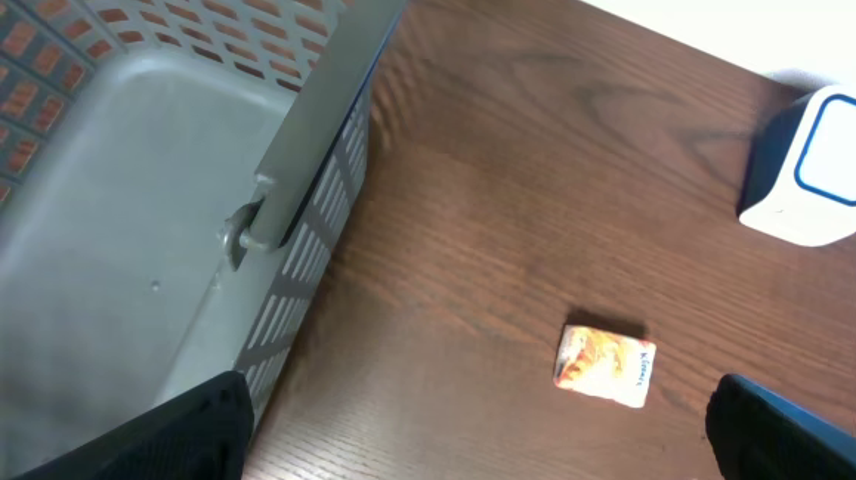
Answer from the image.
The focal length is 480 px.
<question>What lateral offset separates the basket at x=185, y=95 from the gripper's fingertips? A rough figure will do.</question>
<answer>In the left-right direction, the basket is displaced from the claw by 25 centimetres left.</answer>
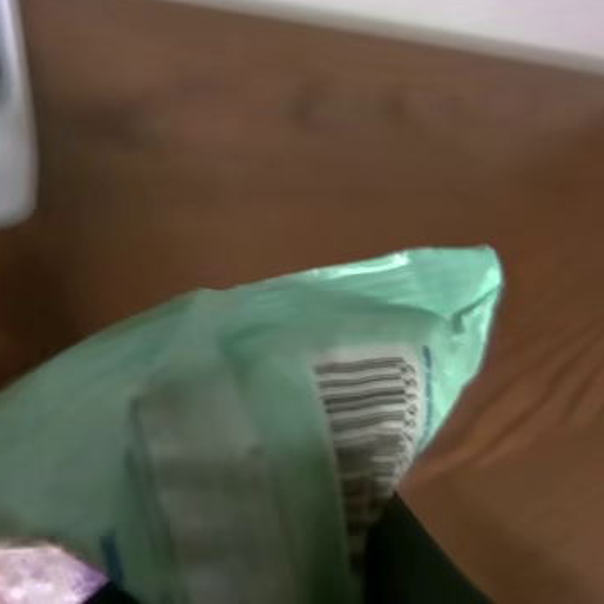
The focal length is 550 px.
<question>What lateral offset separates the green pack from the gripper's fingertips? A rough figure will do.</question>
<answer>In the left-right direction, the green pack is displaced from the claw by 1 centimetre left.</answer>
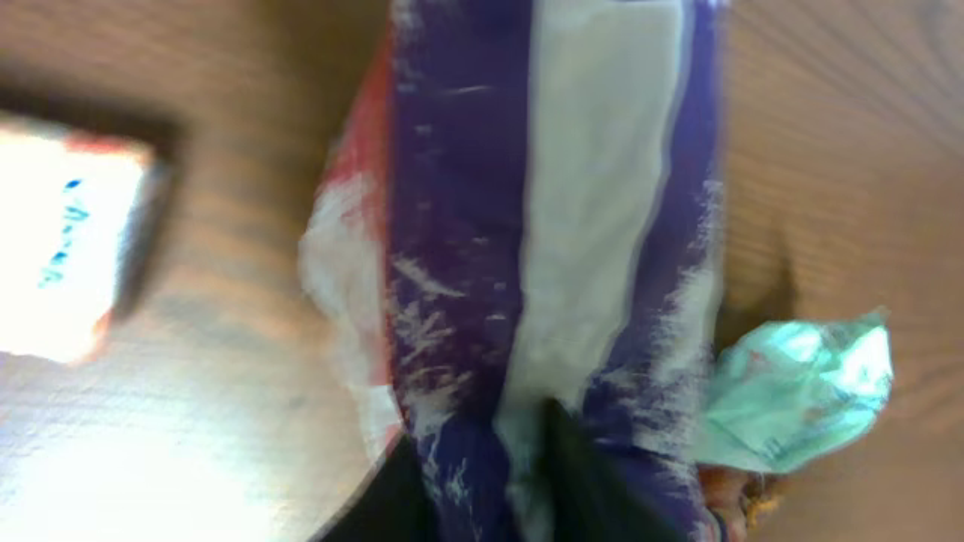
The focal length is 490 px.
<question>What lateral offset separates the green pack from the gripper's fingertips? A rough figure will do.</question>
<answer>In the left-right direction, the green pack is displaced from the claw by 13 centimetres right.</answer>
